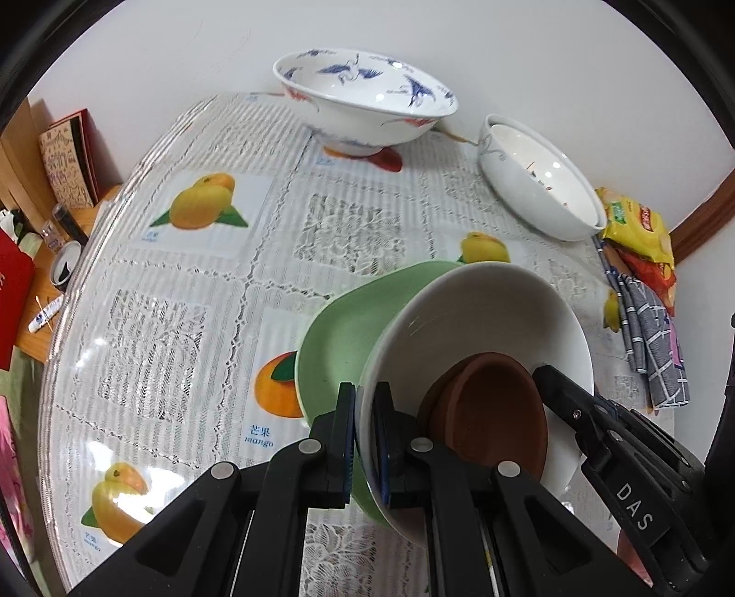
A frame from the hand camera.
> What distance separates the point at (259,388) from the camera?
Around 15.6 centimeters
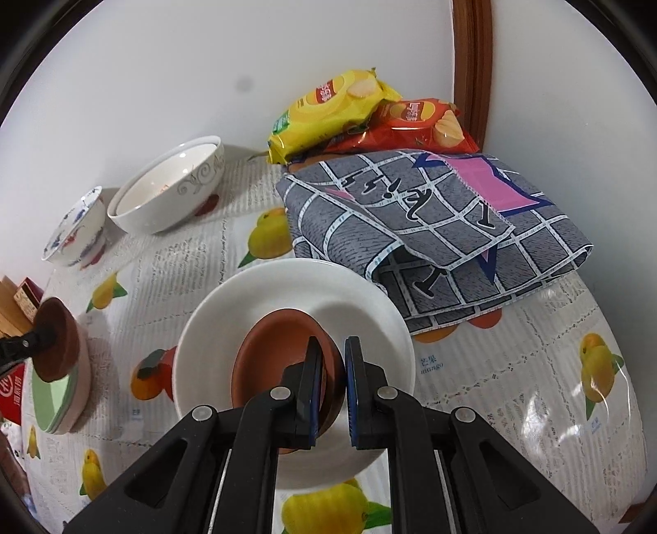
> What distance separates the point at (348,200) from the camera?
Around 19.9 centimeters
